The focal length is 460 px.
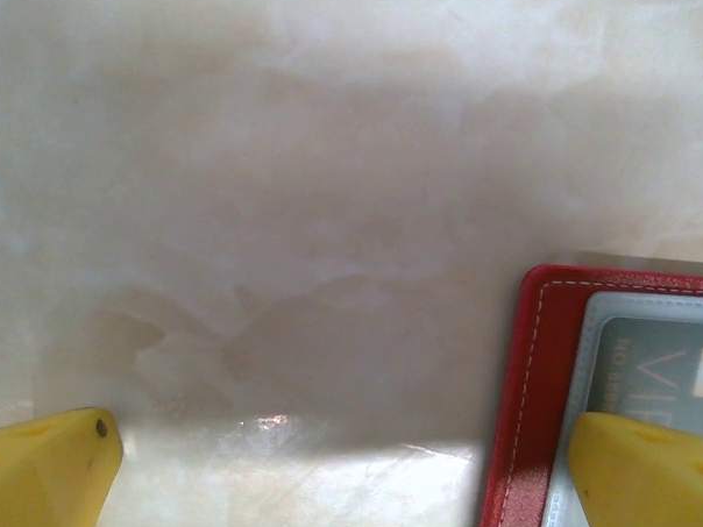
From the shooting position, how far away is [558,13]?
85 mm

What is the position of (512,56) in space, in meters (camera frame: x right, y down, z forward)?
(0.030, -0.039, 0.086)

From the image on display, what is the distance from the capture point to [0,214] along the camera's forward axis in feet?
0.265

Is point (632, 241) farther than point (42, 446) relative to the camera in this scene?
Yes

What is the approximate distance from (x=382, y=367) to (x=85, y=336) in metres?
0.059

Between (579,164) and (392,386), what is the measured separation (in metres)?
0.059

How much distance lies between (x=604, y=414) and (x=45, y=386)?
0.362 ft

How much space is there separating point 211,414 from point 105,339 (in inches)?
1.02

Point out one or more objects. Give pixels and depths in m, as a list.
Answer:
- VIP card (660,367): 0.096 m

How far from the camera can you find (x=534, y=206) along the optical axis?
0.093 m

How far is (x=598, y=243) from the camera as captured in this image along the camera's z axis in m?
0.096

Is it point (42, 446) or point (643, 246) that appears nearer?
point (42, 446)

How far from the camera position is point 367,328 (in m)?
0.094

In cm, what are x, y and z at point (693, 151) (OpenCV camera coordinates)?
(6.9, -2.3, 9.4)

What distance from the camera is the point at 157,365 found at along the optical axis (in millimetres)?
90

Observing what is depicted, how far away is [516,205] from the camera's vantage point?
0.092 meters

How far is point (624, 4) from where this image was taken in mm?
87
